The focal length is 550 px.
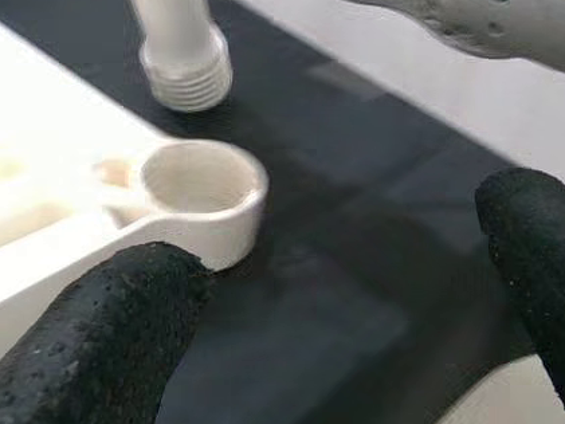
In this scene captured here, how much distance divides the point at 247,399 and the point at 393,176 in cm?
15.6

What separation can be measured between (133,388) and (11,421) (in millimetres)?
18

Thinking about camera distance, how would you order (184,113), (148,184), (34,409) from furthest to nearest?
(184,113) → (148,184) → (34,409)

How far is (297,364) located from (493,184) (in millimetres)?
133

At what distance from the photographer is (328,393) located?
211 mm

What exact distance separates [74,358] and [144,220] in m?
0.14

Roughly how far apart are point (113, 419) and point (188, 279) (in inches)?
1.20

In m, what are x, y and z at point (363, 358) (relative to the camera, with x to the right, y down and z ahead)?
(0.033, 0.060, 0.223)

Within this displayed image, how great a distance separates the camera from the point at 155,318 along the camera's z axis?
0.08 m

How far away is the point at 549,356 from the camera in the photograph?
0.252 feet

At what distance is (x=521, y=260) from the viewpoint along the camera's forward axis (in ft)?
0.27

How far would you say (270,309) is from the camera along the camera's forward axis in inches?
8.89

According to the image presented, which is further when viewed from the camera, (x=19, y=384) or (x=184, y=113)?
(x=184, y=113)

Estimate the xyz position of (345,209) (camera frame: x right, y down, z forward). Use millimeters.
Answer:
(32, -1, 276)

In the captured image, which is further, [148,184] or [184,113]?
[184,113]

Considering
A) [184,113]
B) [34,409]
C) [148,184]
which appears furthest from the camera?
[184,113]

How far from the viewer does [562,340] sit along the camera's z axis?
0.07 m

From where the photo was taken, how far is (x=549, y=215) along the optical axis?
79mm

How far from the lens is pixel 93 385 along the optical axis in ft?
0.22

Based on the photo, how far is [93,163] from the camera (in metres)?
0.24

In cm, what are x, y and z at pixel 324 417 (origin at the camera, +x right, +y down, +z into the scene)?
(1.6, 7.9, 20.9)

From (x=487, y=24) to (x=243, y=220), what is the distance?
120mm
